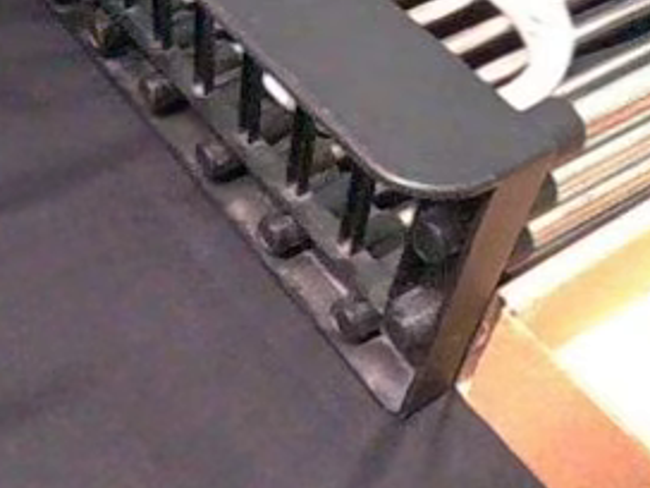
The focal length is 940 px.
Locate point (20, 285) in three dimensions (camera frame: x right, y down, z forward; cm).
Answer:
(-8.0, 1.1, 24.1)

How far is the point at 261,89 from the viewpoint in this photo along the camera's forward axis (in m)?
0.242

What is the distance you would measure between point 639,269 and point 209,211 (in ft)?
0.362

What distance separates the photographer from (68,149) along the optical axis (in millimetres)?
274

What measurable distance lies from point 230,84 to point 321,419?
97mm

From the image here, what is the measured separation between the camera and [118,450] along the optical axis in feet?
0.701

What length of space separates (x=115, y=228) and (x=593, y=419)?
0.132 m

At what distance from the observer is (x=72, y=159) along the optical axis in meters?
0.272

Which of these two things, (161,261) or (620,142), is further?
(161,261)

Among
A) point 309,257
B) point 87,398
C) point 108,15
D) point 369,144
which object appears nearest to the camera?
point 369,144

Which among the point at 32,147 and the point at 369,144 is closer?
the point at 369,144

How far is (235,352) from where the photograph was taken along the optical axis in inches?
9.22

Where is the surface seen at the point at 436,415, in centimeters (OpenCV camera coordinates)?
(2.6, 4.1, 22.9)

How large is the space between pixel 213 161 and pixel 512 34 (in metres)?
0.109

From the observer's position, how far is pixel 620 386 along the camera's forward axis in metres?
0.237

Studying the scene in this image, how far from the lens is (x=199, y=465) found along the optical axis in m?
0.214

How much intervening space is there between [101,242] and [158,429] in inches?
2.36

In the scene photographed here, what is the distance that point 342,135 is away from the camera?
0.538 ft

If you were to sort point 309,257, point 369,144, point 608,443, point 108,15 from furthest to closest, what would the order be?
point 108,15 > point 309,257 > point 608,443 > point 369,144

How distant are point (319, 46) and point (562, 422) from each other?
0.310ft

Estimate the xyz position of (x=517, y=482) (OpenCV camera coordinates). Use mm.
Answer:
(44, 55, 220)

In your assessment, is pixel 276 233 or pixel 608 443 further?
pixel 276 233

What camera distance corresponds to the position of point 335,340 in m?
0.236
